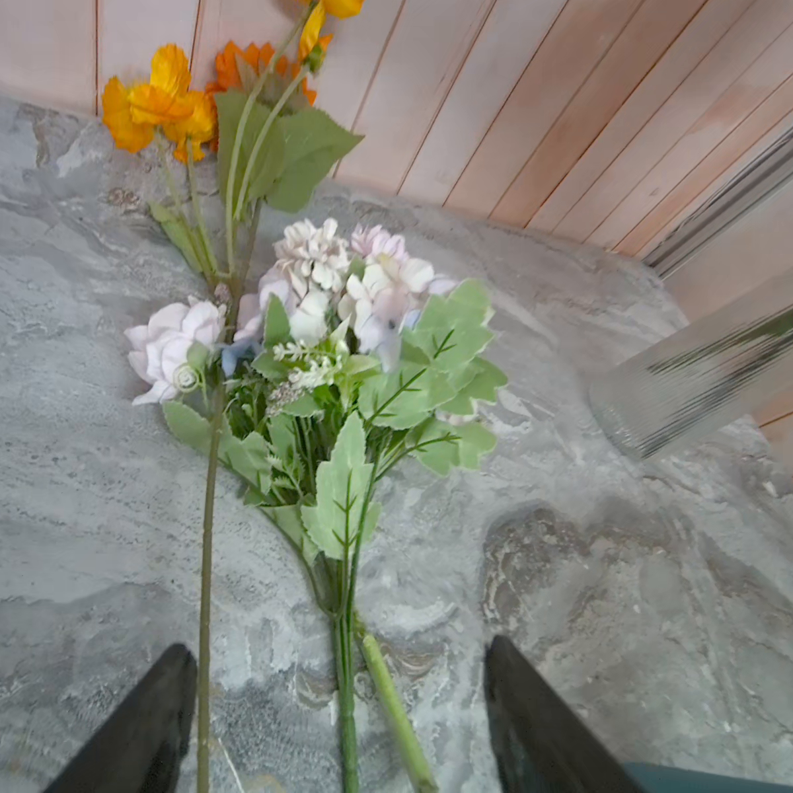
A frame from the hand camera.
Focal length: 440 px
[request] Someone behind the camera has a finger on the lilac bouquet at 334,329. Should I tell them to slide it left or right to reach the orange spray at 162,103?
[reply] left
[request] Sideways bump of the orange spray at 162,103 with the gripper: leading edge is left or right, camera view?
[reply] left
